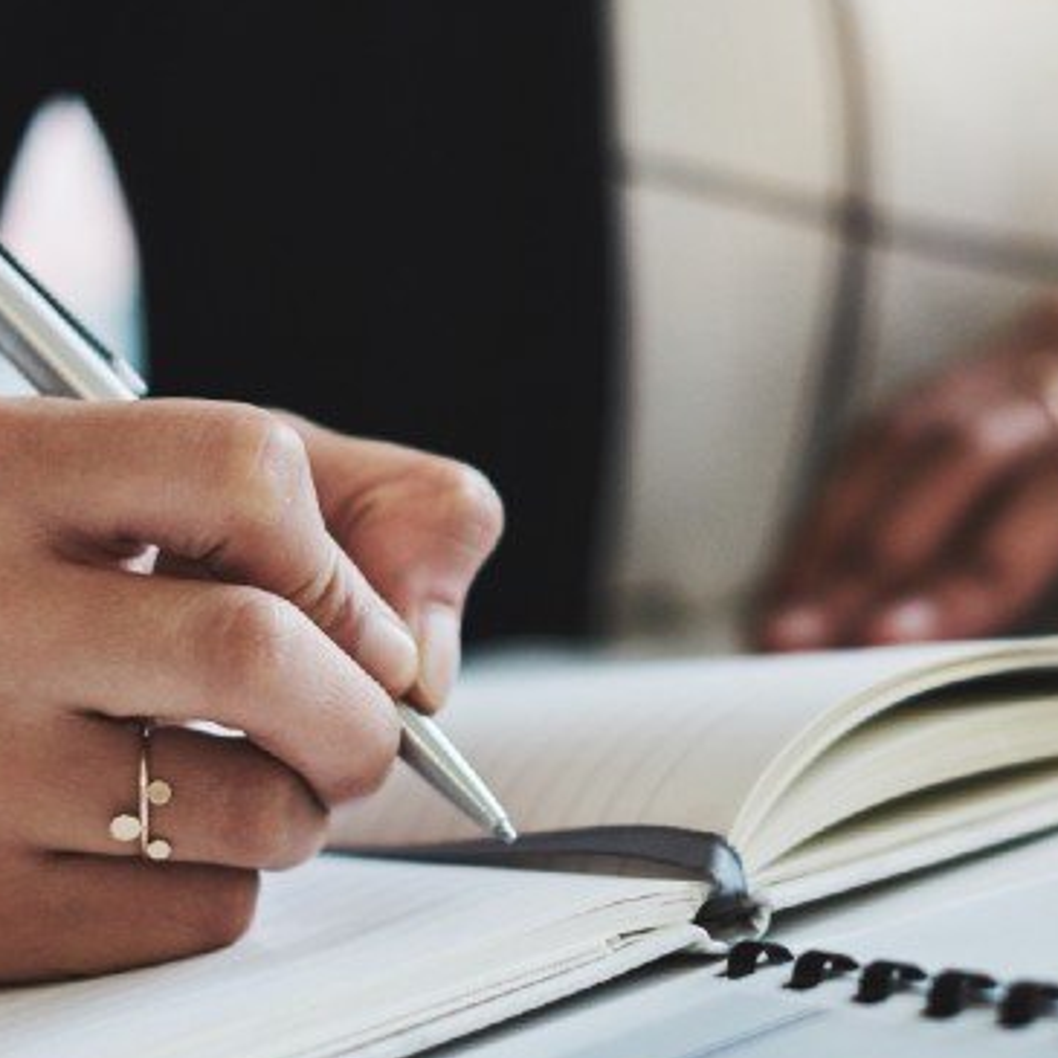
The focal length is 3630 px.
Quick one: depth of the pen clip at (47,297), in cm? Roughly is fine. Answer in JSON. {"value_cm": 52}
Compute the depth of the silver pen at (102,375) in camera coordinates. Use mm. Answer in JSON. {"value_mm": 520}
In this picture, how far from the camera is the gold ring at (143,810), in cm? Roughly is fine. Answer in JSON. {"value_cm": 48}
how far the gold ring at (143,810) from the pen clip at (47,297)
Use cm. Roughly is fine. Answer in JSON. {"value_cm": 8}
